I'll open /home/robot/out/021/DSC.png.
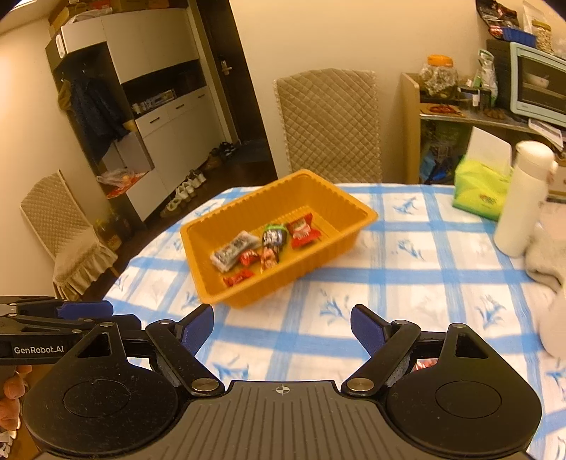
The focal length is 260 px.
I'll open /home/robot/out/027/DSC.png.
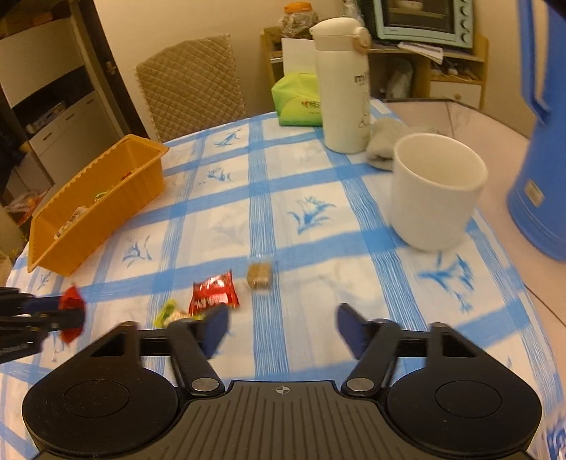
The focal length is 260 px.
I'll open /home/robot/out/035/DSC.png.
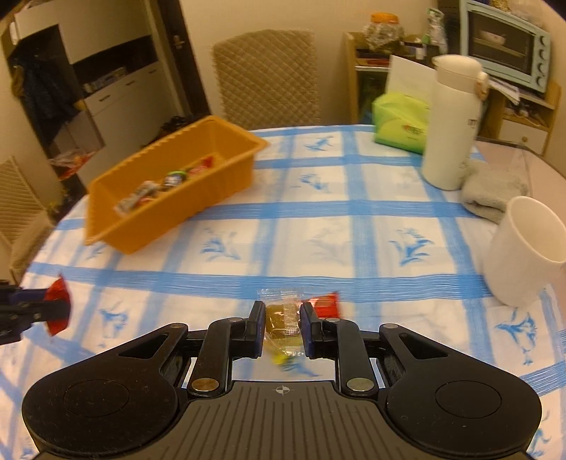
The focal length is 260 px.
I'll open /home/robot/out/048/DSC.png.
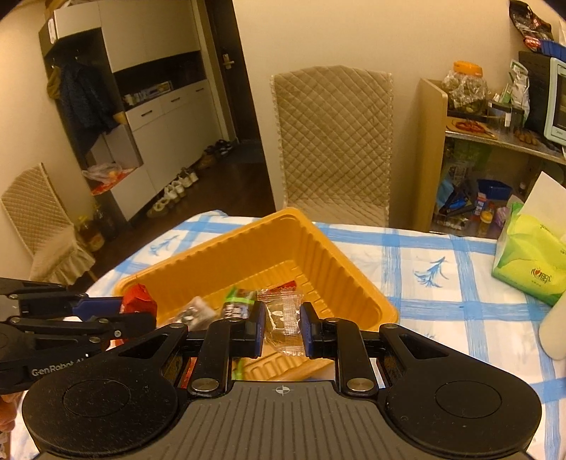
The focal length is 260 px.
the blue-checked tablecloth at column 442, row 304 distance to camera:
276 millimetres
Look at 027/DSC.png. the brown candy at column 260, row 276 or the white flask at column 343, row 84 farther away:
the white flask
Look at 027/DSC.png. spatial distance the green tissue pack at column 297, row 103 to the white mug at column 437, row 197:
307 millimetres
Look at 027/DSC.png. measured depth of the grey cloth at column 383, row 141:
304 millimetres
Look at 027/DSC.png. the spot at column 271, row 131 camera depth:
430 millimetres
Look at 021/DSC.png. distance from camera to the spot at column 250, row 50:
1058 millimetres
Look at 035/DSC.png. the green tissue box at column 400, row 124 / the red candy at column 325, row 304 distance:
321 millimetres
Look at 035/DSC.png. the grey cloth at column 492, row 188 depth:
266 millimetres
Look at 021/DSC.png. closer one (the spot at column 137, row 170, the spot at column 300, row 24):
the spot at column 300, row 24
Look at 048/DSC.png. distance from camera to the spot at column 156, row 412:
44 millimetres
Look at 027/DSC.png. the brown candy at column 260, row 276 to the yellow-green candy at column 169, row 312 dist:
91 millimetres
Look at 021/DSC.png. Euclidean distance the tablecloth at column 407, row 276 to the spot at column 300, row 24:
1201 millimetres
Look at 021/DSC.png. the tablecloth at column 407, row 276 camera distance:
351 millimetres
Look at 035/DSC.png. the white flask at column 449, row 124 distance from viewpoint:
252 millimetres
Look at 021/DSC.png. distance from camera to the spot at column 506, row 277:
292 millimetres
